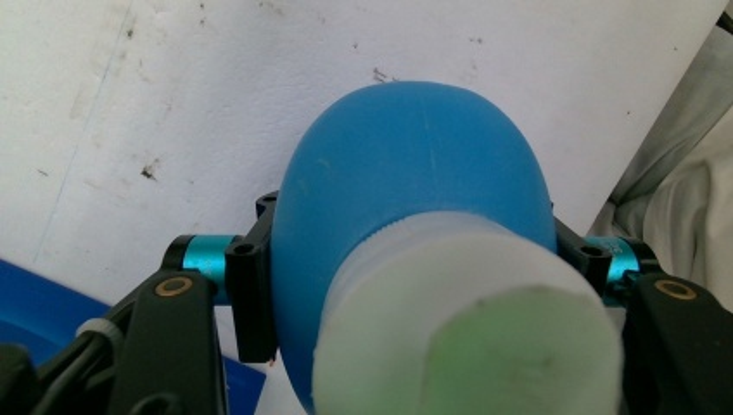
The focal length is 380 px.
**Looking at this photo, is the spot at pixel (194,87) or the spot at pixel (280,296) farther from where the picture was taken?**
The spot at pixel (194,87).

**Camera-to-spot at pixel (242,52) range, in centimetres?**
20.8 centimeters.

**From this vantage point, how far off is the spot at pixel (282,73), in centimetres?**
21.1 centimeters.

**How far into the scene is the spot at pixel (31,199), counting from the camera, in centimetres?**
21.5 centimeters.

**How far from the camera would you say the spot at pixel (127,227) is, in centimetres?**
22.2 centimeters.

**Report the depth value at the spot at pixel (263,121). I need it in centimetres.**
21.5 centimeters.

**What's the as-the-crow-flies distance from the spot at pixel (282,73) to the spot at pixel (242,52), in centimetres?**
2.4 centimeters.

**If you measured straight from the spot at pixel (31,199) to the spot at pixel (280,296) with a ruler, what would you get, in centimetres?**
22.1 centimeters.

